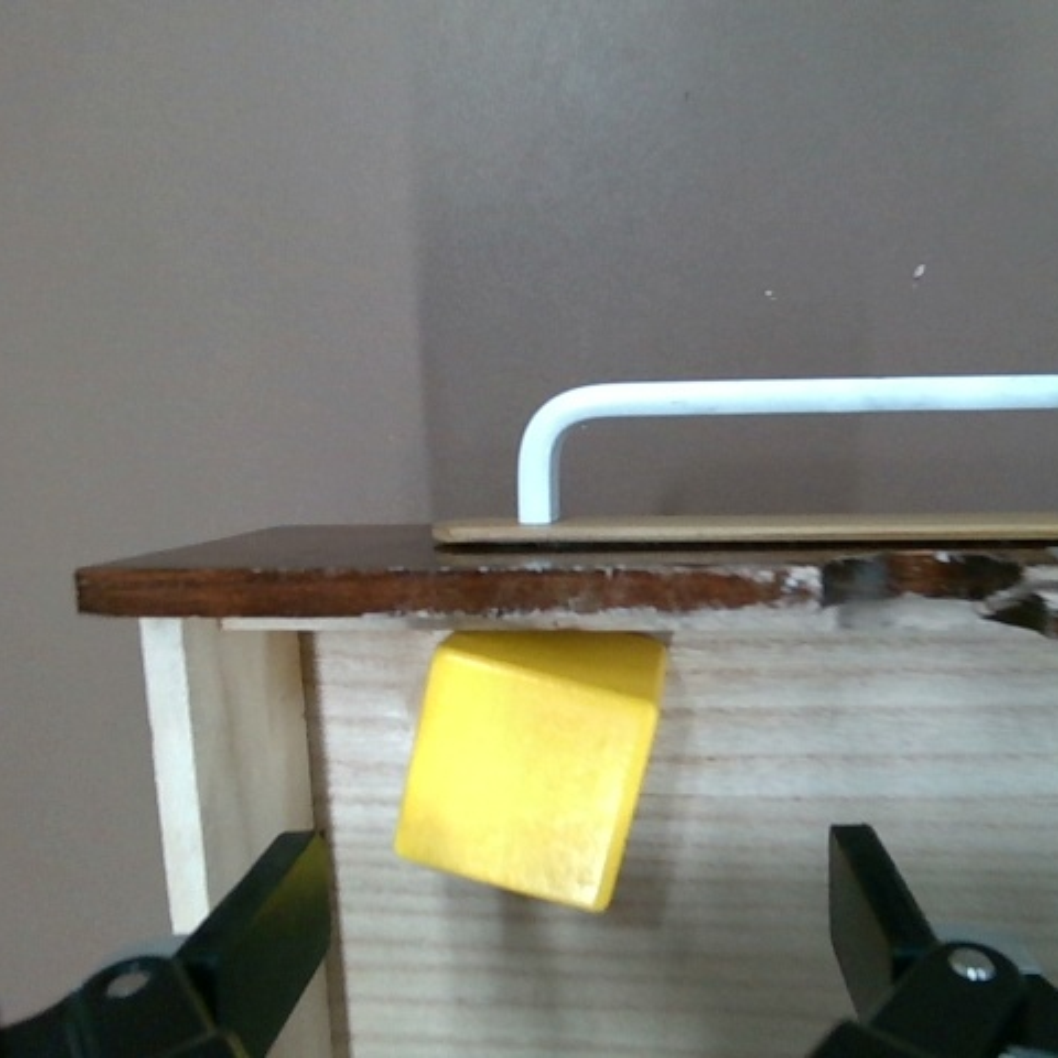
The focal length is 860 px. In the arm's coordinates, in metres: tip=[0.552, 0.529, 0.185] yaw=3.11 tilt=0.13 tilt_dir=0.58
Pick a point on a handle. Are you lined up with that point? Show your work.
Handle: at (918, 400)
Going straight down, the gripper lands at: (590, 805)
Offset right in the image: about 0.067 m
Offset up in the image: about 0.082 m
Image right, in the arm's axes = (cos(yaw), sin(yaw)) = (cos(3.11), sin(3.11)) = (-1.000, 0.032)
Image up, in the arm's axes = (-sin(yaw), cos(yaw)) = (-0.032, -1.000)
Move = offset right * image right + offset up * image up = 0.067 * (-1.000, 0.032) + 0.082 * (-0.032, -1.000) = (-0.070, -0.080) m
Goal = tip + move = (0.552, 0.529) + (-0.070, -0.080) = (0.482, 0.449) m
Length of the move = sqrt((-0.070)^2 + (-0.080)^2) = 0.106 m
Lined up (within 0.02 m)? 0.106 >= 0.02, so no
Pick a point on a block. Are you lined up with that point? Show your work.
Block: at (532, 761)
Going straight down, the gripper lands at: (590, 805)
Offset right in the image: about -0.012 m
Offset up in the image: about 0.010 m
Image right, in the arm's axes = (cos(yaw), sin(yaw)) = (cos(3.11), sin(3.11)) = (-1.000, 0.032)
Image up, in the arm's axes = (-sin(yaw), cos(yaw)) = (-0.032, -1.000)
Move = offset right * image right + offset up * image up = -0.012 * (-1.000, 0.032) + 0.010 * (-0.032, -1.000) = (0.012, -0.010) m
Goal = tip + move = (0.552, 0.529) + (0.012, -0.010) = (0.564, 0.519) m
Length of the move = sqrt(0.012^2 + (-0.010)^2) = 0.016 m
Lined up (within 0.02 m)? 0.016 < 0.02, so yes
